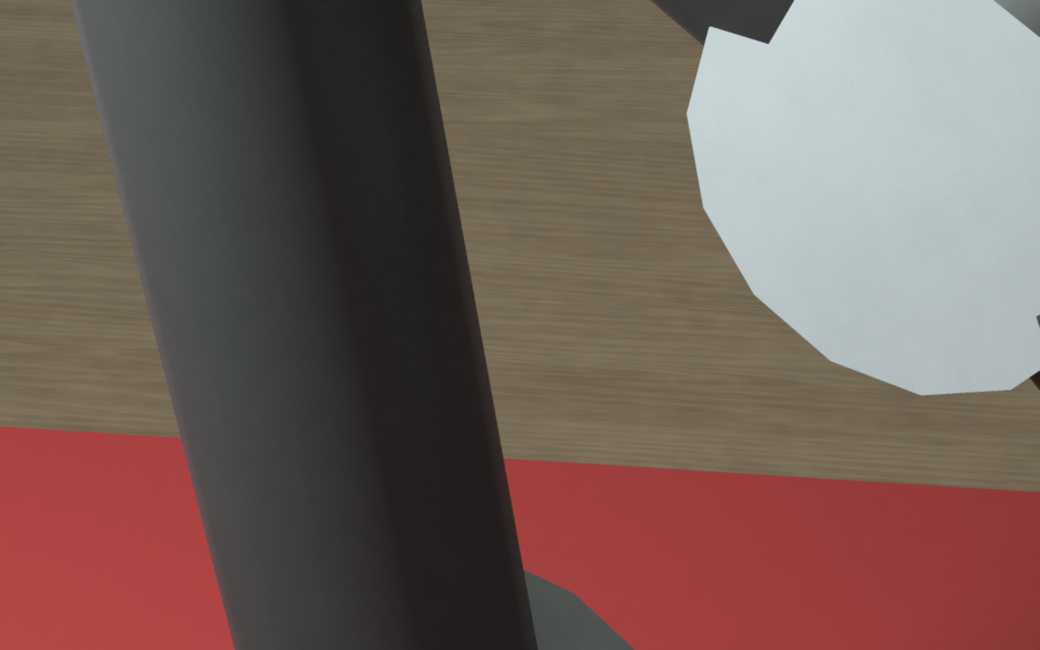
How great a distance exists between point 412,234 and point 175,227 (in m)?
0.058

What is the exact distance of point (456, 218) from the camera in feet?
1.952

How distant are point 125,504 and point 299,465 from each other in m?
0.489

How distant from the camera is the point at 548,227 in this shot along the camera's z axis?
2600mm

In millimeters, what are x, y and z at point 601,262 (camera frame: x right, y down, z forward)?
(90, -68, 2536)

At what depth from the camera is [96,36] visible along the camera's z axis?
0.545m

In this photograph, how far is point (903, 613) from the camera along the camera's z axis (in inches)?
38.74

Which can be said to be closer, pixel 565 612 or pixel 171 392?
pixel 171 392

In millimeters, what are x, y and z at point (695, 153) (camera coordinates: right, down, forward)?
(41, -40, 546)

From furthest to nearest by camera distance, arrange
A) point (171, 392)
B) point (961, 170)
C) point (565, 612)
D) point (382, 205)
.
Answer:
point (565, 612) > point (171, 392) > point (382, 205) > point (961, 170)

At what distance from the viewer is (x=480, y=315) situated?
2.451 meters

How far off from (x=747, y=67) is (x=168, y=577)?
552 mm

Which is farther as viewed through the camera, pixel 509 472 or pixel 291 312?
pixel 509 472

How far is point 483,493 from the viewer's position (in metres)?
0.612

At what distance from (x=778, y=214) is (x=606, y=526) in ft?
1.673

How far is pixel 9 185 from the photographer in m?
2.688

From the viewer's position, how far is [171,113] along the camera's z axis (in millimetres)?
541

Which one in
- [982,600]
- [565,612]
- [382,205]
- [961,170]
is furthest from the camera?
[982,600]

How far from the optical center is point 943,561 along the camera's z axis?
3.322 feet

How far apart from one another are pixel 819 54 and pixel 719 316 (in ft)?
6.368

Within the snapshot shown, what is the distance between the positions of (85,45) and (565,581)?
0.496 m

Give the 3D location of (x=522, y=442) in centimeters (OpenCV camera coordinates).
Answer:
(0.3, 11.5, 226.3)
